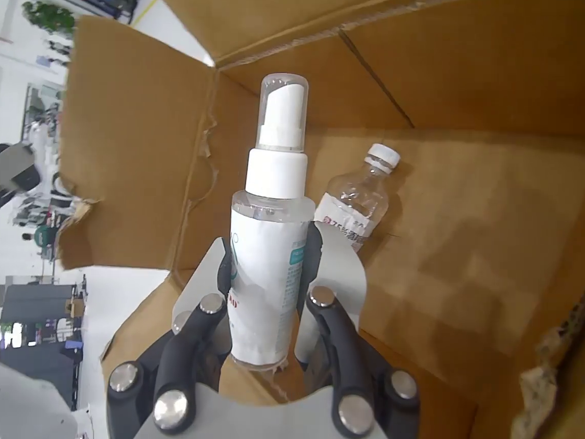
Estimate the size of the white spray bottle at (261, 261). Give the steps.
Actual size: about 13.2 cm
Endpoints: (243, 363), (297, 75)
Apparent size = sqrt((297 - 243)^2 + (363 - 75)^2) = 293 px
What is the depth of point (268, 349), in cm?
12.4
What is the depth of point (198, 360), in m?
0.071
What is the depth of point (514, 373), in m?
0.157
